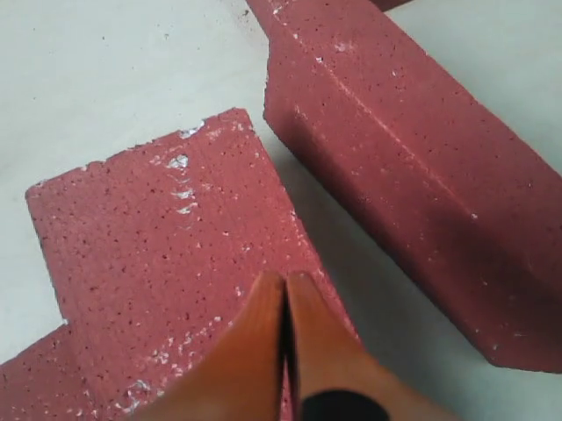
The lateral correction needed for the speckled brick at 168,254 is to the left.
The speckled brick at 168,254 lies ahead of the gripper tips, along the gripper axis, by 3.3 inches.
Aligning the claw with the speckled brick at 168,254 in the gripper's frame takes 2.2 inches left and 1.2 inches down.
